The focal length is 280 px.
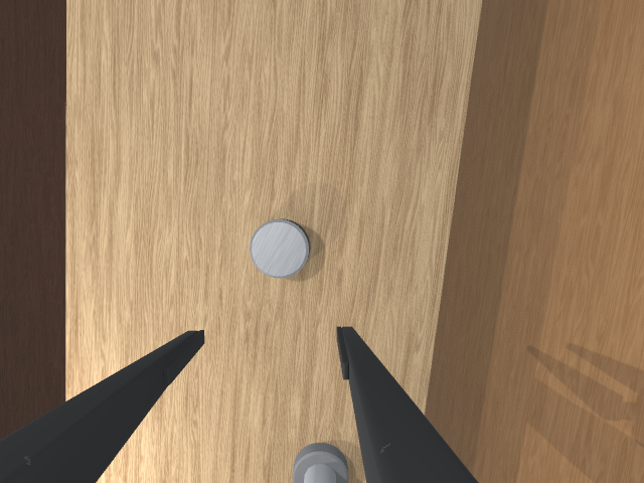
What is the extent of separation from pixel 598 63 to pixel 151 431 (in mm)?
993

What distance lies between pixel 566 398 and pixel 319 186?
0.566 metres

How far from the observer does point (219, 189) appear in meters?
0.424

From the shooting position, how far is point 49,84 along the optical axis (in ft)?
4.256

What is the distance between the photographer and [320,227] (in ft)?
1.393

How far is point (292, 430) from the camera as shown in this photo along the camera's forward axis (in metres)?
0.459

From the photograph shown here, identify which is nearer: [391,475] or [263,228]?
[391,475]

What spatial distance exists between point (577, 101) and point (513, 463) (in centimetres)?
74.7

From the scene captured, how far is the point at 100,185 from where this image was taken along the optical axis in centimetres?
42.9

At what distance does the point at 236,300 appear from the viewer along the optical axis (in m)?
0.440

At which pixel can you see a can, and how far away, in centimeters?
(280, 248), 39.4 centimeters

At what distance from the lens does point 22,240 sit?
1375mm

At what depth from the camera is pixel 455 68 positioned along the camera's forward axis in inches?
15.62

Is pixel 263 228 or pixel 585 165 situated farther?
pixel 585 165

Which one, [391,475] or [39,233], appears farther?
[39,233]

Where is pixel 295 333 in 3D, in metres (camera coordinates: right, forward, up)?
(-0.042, 0.442, -0.146)

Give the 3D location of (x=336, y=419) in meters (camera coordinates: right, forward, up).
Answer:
(0.024, 0.454, -0.289)

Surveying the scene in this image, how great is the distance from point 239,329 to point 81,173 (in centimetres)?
34.2
